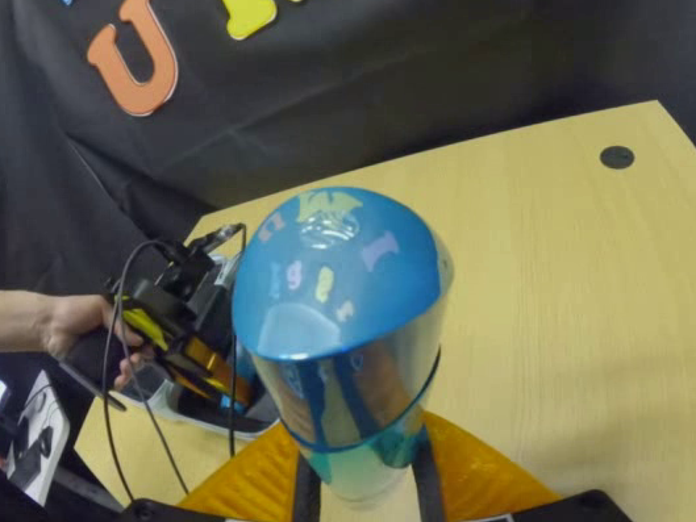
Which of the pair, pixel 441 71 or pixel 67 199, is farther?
pixel 67 199

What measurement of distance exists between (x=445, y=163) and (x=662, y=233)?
1.253ft

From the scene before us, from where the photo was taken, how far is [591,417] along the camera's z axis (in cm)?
30.7

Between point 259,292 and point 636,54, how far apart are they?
805 millimetres

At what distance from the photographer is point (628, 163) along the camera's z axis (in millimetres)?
495

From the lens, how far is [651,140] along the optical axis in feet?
1.650

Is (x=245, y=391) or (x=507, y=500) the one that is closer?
(x=507, y=500)

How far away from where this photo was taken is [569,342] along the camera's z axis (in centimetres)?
37.2

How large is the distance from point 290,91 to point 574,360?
689mm

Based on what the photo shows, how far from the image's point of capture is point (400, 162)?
2.504ft

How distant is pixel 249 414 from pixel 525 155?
56.1cm

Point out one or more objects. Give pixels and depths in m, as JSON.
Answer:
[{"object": "wooden counter", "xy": [613, 325], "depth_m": 0.360}, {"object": "blue bottle", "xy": [337, 325], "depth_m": 0.061}]

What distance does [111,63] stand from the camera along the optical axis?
72.7 cm

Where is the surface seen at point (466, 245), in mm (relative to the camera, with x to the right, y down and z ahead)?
(150, -24, 533)

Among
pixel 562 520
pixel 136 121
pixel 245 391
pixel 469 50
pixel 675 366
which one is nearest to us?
pixel 562 520

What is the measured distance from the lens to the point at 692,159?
43.9cm

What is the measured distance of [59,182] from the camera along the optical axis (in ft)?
2.872

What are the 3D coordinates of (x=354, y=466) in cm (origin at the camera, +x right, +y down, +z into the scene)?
(0.1, 5.4, 9.1)
